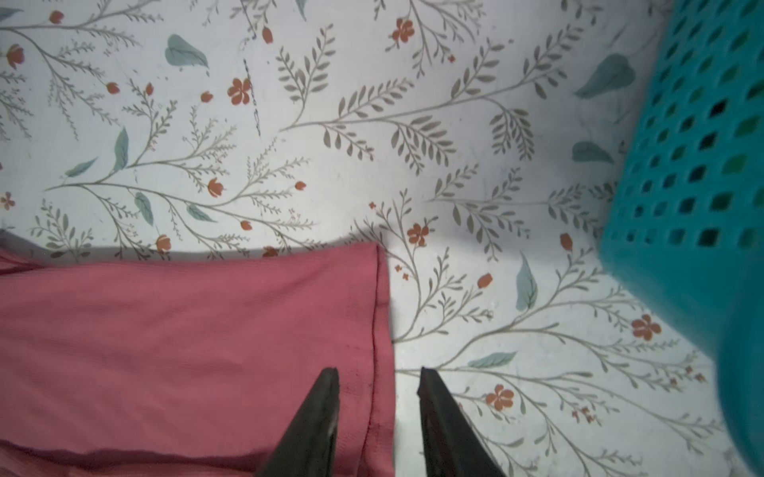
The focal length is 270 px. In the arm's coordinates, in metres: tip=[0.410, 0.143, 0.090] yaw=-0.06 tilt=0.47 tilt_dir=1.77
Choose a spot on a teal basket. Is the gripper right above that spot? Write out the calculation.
Teal basket: pixel (683, 237)
Spot straight below the gripper: (391, 315)
Error right in the picture: about 0.109 m
Error up in the picture: about 0.049 m
Picture right, in the arm's axes = (cos(yaw), sin(yaw)) = (cos(-0.06), sin(-0.06)) = (0.998, -0.060)
Picture up, in the arm's axes = (-sin(yaw), cos(yaw)) = (0.060, 0.998)
Move = error right * picture right + error up * picture up = 0.109 * (0.998, -0.060) + 0.049 * (0.060, 0.998) = (0.112, 0.042) m
New position = tip + move = (0.410, 0.143) + (0.112, 0.042) = (0.522, 0.185) m
Length of the move = sqrt(0.112^2 + 0.042^2) = 0.120 m
Lined up (within 0.02 m)? 0.120 >= 0.02, so no
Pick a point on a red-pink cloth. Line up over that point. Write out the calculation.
Red-pink cloth: pixel (165, 358)
Spot straight below the gripper: (391, 315)
Error right in the picture: about -0.158 m
Error up in the picture: about -0.035 m
Picture right, in the arm's axes = (cos(yaw), sin(yaw)) = (cos(-0.06), sin(-0.06)) = (0.998, -0.060)
Picture up, in the arm's axes = (-sin(yaw), cos(yaw)) = (0.060, 0.998)
Move = error right * picture right + error up * picture up = -0.158 * (0.998, -0.060) + (-0.035) * (0.060, 0.998) = (-0.160, -0.025) m
New position = tip + move = (0.410, 0.143) + (-0.160, -0.025) = (0.250, 0.118) m
Length of the move = sqrt((-0.160)^2 + (-0.025)^2) = 0.162 m
Lined up to begin with (within 0.02 m)? 0.162 >= 0.02, so no
